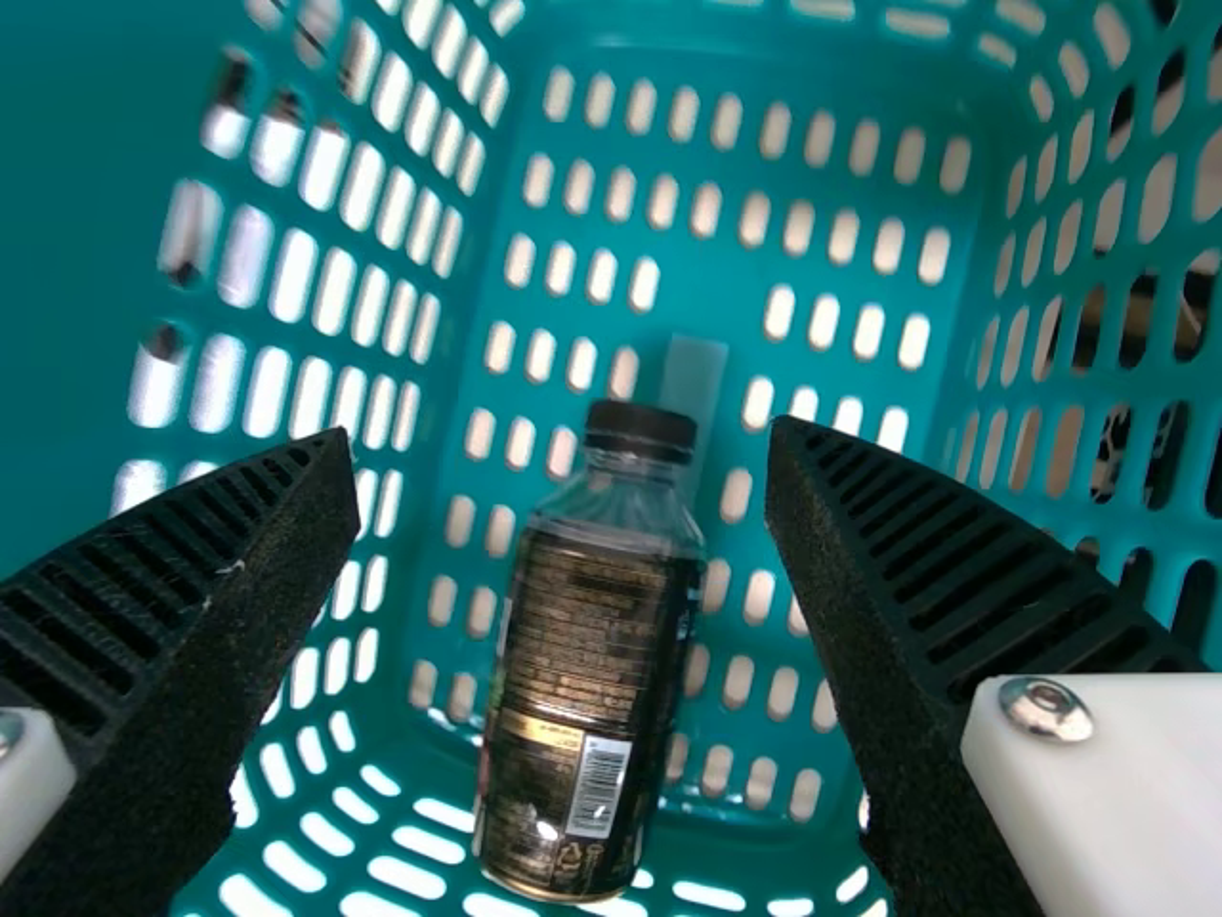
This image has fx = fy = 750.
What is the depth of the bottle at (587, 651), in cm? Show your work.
True span ≈ 6.1 cm
Opposite edges: (501, 634), (682, 671)
Apparent span = sqrt((682 - 501)^2 + (671 - 634)^2) = 185 px
Depth = focal length * true span / apparent span = 750 * 6.1 / 185 = 24.7 cm
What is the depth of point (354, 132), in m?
0.226
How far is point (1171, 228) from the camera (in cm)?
18.6
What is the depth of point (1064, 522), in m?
0.205
